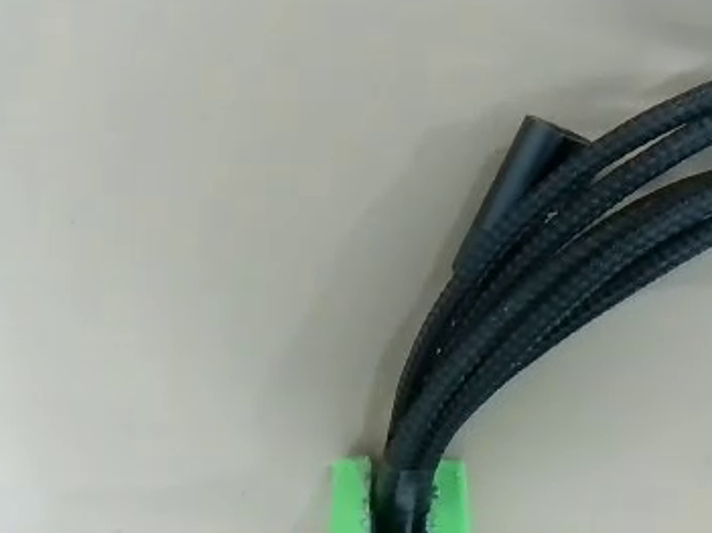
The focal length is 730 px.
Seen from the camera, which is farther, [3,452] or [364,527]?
[3,452]

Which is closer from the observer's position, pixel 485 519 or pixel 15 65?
pixel 15 65

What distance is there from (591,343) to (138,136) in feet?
0.308

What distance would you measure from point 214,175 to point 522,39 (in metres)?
0.060

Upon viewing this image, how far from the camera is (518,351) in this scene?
121 millimetres

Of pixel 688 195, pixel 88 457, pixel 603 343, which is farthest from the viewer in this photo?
pixel 88 457

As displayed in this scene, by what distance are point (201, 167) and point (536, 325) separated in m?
0.066

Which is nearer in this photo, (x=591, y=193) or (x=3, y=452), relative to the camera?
(x=591, y=193)

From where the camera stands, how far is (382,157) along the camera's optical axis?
0.129 meters

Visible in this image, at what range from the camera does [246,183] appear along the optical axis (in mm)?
133

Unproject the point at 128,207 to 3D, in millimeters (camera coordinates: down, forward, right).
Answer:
(-11, 136, -44)

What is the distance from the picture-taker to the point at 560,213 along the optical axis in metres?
0.116

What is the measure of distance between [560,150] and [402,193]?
2.9cm

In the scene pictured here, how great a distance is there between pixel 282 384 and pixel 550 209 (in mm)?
63

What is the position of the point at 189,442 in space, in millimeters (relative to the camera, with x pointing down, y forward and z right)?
(37, 152, -36)

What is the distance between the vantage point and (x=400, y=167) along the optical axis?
0.129m

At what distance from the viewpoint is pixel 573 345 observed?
0.447ft

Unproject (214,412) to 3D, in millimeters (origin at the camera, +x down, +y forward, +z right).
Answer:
(30, 149, -30)

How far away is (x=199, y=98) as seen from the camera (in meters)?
0.128

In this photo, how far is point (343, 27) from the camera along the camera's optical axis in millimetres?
122

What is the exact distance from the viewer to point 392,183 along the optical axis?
0.130 m

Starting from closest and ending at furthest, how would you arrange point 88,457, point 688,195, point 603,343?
point 688,195
point 603,343
point 88,457
